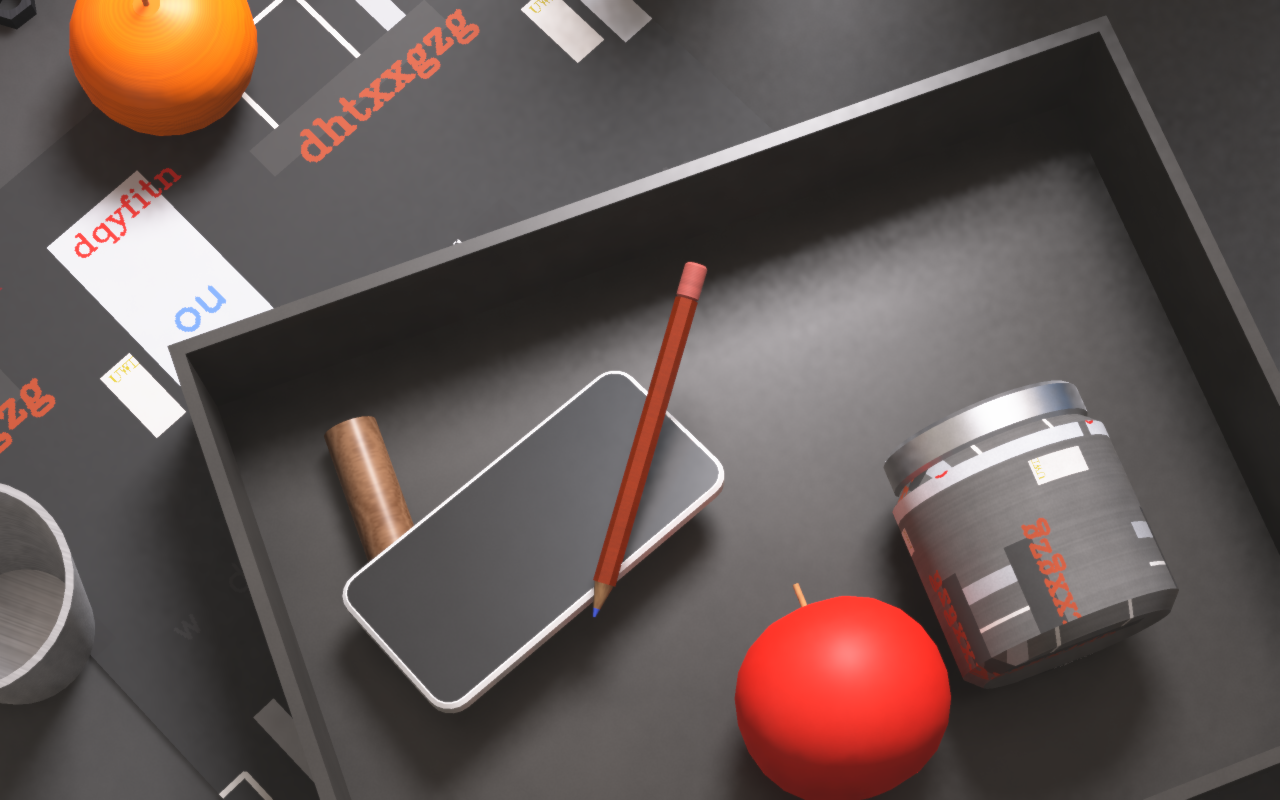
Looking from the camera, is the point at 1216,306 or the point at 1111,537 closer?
the point at 1111,537

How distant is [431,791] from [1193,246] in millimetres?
374

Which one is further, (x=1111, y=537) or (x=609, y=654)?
(x=609, y=654)

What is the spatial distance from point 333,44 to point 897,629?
36.8 cm

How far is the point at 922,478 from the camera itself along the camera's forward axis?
87.4 centimetres

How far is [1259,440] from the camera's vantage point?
2.996 feet

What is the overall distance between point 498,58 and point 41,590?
301 mm

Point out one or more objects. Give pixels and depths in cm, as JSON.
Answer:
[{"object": "pencil", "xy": [648, 432], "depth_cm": 88.9}, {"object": "jar", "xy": [1027, 534], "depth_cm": 84.8}]

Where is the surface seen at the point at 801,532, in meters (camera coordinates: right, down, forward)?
(0.067, 0.055, 0.938)

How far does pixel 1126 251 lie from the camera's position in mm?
975

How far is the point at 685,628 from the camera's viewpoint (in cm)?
92.7

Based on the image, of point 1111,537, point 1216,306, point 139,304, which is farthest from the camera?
point 139,304

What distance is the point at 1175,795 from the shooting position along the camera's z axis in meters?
0.84

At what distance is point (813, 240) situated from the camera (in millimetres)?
976

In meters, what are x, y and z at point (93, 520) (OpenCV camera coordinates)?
(-0.226, 0.050, 0.942)

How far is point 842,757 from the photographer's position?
83.9cm

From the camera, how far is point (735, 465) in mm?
947

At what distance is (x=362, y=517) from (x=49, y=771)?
161 millimetres
